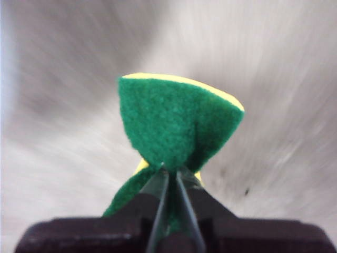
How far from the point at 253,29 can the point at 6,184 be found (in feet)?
0.91

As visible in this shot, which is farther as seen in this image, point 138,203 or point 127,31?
point 127,31

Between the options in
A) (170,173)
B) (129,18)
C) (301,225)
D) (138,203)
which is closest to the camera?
(301,225)

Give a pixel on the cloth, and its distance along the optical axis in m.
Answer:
(176, 121), 0.136 m

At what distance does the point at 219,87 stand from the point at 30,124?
181mm

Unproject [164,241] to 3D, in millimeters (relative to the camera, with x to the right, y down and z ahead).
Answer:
(-2, 31, 64)

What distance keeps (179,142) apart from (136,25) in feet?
0.47

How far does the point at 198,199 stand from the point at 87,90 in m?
0.17

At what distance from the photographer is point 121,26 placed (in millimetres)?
225

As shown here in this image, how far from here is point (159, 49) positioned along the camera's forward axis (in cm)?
22.3

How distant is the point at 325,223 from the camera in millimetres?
202

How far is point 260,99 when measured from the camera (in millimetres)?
215

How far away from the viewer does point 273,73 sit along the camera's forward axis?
8.48 inches

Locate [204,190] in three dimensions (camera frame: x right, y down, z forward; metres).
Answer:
(0.014, 0.028, 0.102)

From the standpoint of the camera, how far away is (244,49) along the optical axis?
0.719 ft

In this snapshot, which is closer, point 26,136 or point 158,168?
point 158,168

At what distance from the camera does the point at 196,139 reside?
0.14 m

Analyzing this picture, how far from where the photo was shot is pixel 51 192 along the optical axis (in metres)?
0.22
